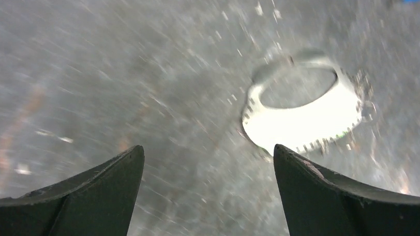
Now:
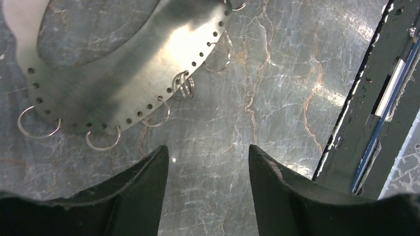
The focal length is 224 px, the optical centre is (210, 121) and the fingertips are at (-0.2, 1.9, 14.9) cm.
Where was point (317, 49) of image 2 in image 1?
[407, 164]
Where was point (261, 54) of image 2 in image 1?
[368, 150]
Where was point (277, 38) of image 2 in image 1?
[381, 145]
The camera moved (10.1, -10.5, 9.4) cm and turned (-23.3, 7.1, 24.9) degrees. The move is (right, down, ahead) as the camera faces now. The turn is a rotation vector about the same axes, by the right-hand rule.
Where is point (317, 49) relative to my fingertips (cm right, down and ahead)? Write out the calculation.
In image 1: (407, 164)
Lens distortion: small
With the camera's turn undone = (407, 164) rotated by (23.3, -7.1, -24.9) degrees = (356, -6)
Disparity in y = -6 - 49 = -55 px
Pixels from centre = -6 - 121 = -127 px
Depth = (focal length * move down - pixels from centre * move ahead) / disparity = (224 * (-10.5) - (-127) * 9.4) / (-55) = (-2352 - (-1193.8)) / (-55) = -1158.2 / (-55) = 21.1 cm
Right of the camera = (x - centre x) * depth / focal length = (317 - 210) * 21.1 / 224 = 10.1 cm
Down from the camera = (y - centre y) * depth / focal length = (49 - 121) * 21.1 / 224 = -6.8 cm
From the fingertips = (right, down, depth) - fingertips = (10.1, -6.8, 21.1) - (-0.2, 1.9, 14.9) = (10.3, -8.7, 6.2) cm
Is that point where the fingertips would close? no
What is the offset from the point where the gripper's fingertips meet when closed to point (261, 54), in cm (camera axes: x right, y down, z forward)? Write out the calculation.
In image 1: (368, 150)
Lens distortion: small
With the camera's turn undone = (368, 150) rotated by (23.3, -7.1, -24.9) degrees = (320, -5)
Disparity in x = 320 - 261 = 59 px
Pixels from centre = 320 - 210 = 110 px
Depth = (focal length * move right - pixels from centre * move ahead) / disparity = (224 * 10.1 - 110 * 9.4) / 59 = (2262.4 - 1034) / 59 = 1228.4 / 59 = 20.8 cm
Right of the camera = (x - centre x) * depth / focal length = (261 - 210) * 20.8 / 224 = 4.7 cm
Down from the camera = (y - centre y) * depth / focal length = (54 - 121) * 20.8 / 224 = -6.2 cm
From the fingertips = (right, down, depth) - fingertips = (4.7, -6.2, 20.8) - (-0.2, 1.9, 14.9) = (4.9, -8.1, 5.9) cm
Is that point where the fingertips would close? no
